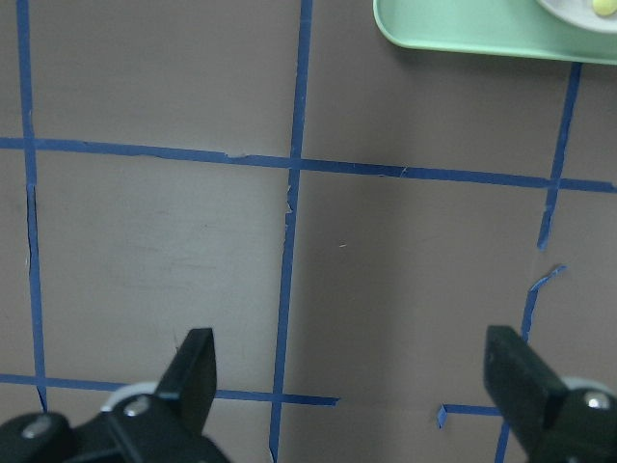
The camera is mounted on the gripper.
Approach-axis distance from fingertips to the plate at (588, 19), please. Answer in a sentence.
In the pointing direction, the distance still to close between the jaws and the plate at (588, 19) is 26.2 centimeters.
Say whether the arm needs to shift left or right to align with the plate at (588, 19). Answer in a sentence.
In the photo, the plate at (588, 19) is found to the right of the gripper.
